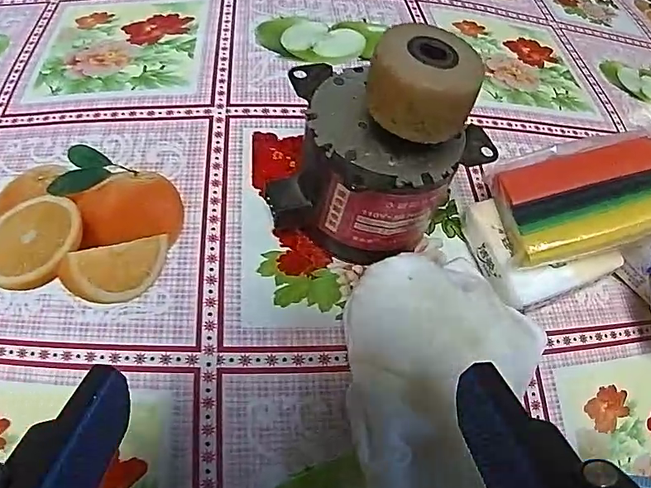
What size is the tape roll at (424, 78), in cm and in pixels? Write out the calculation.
True span ≈ 3.1 cm
Edge pixels: (370, 64), (473, 103)
Span in the image = √((473 − 370)² + (103 − 64)²) = 110 px
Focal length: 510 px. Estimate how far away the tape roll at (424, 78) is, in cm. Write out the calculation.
Depth = focal length × true span ÷ span in the image = 510 × 3.1 ÷ 110 = 14.4 cm
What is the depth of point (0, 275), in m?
0.185
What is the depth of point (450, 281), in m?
0.171
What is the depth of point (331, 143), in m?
0.164
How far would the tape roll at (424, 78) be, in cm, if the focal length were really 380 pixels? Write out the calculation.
Depth = focal length × true span ÷ span in the image = 380 × 3.1 ÷ 110 = 10.7 cm
